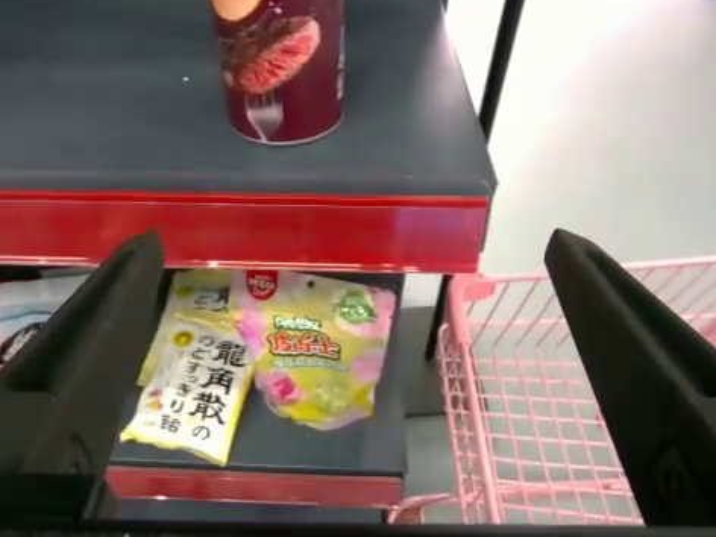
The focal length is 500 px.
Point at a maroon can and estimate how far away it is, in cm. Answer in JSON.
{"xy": [279, 28], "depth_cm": 22.1}
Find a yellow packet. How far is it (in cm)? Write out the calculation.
Location: (313, 319)
Opposite edges: (245, 338), (382, 365)
Apparent span = √((382 − 245)² + (365 − 338)²) = 140 px
True span ≈ 14.8 cm
Distance = focal length × true span / apparent span = 500 × 14.8 / 140 = 52.9 cm
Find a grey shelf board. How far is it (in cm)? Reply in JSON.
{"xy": [47, 91], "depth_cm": 32.3}
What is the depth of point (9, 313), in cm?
66.0
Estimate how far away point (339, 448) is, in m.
0.580
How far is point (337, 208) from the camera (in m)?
0.245
